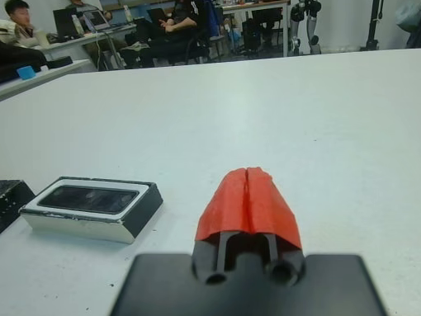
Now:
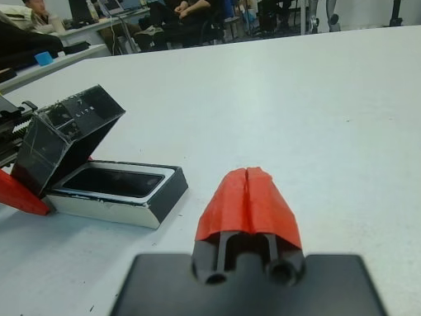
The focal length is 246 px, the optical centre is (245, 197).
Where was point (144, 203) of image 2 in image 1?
[118, 219]
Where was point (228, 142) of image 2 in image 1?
[204, 159]
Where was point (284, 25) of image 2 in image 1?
[267, 45]
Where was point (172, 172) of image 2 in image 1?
[147, 188]
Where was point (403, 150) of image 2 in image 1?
[362, 168]
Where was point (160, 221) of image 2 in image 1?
[134, 236]
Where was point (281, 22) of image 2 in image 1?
[264, 41]
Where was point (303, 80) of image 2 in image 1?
[277, 101]
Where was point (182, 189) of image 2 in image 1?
[157, 205]
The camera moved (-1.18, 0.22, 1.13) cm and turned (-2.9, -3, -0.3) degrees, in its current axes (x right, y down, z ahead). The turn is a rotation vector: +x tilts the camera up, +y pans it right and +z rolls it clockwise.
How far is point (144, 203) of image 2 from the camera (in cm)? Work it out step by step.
In image 1: (118, 219)
Lens distortion: small
With the camera's turn undone = (118, 219) rotated by (2.9, 3, 0.3) degrees = (134, 205)
Parallax in x = 134 - 144 = -10 px
Pixels from centre = 134 - 245 = -111 px
Depth = (focal length * move right - pixels from centre * move ahead) / parallax = (246 * (-1.18) - (-111) * 1.13) / (-10) = (-290.28 - (-125.43)) / (-10) = -164.85 / (-10) = 16.5 cm
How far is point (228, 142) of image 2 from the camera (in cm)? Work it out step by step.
In image 1: (204, 159)
Lens distortion: small
With the camera's turn undone = (204, 159) rotated by (2.9, 3, 0.3) degrees = (217, 146)
Parallax in x = 217 - 228 = -11 px
Pixels from centre = 217 - 245 = -28 px
Depth = (focal length * move right - pixels from centre * move ahead) / parallax = (246 * (-1.18) - (-28) * 1.13) / (-11) = (-290.28 - (-31.64)) / (-11) = -258.64 / (-11) = 23.5 cm
